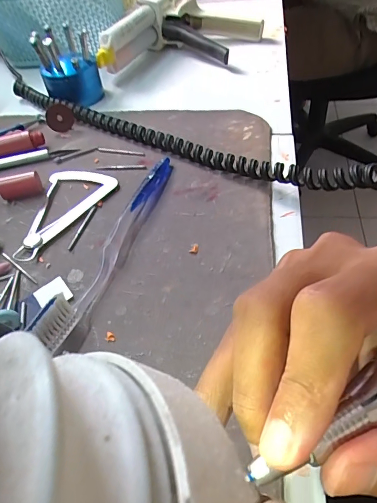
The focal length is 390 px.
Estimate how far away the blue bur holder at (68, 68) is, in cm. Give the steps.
Edge pixels: (63, 23), (90, 106)
Physical span across the line of sight ~ 9.1 cm
Apparent span = sqrt((90 - 63)**2 + (106 - 23)**2) = 87 px
Depth = focal length * physical span / apparent span = 390 * 9.1 / 87 = 40.8 cm
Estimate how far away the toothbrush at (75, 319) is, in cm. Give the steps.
Edge pixels: (172, 165), (37, 337)
Physical span across the line of sight ~ 14.4 cm
Apparent span = sqrt((172 - 37)**2 + (337 - 165)**2) = 219 px
Depth = focal length * physical span / apparent span = 390 * 14.4 / 219 = 25.6 cm
